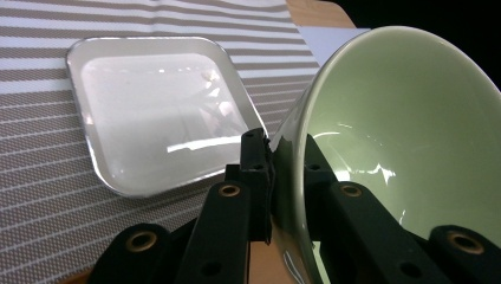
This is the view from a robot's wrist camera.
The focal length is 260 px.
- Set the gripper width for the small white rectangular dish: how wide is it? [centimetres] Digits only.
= 16.0
